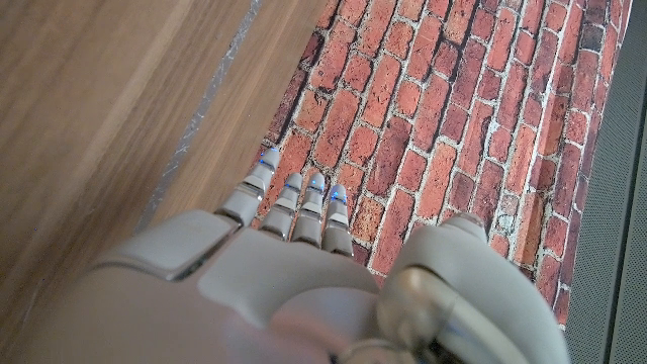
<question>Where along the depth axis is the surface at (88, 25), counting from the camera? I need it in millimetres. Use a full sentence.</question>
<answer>The surface at (88, 25) sits 110 mm from the camera.</answer>
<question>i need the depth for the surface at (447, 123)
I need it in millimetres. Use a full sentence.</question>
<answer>The distance from the camera to the surface at (447, 123) comes out to 574 mm.</answer>
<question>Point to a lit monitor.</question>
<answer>I don't see the lit monitor anywhere in the frame.</answer>
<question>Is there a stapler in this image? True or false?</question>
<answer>False.</answer>
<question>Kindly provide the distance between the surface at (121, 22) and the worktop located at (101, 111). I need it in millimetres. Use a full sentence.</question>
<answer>As the crow flies, the surface at (121, 22) to the worktop located at (101, 111) is 48 mm.</answer>
